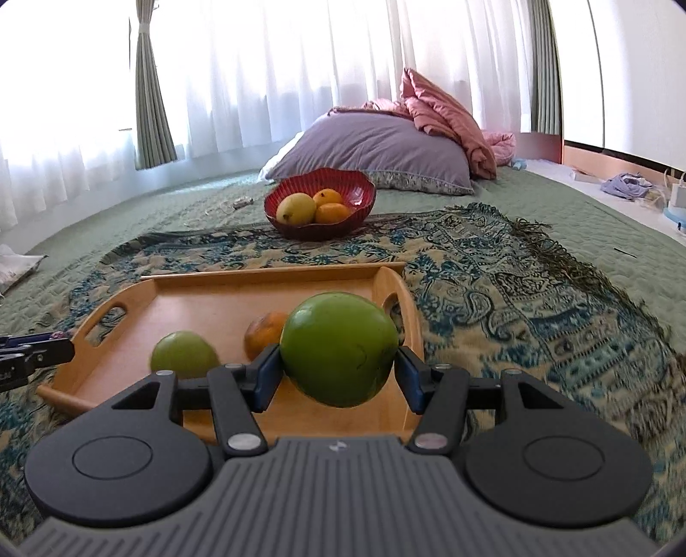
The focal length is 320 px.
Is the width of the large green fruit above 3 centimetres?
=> yes
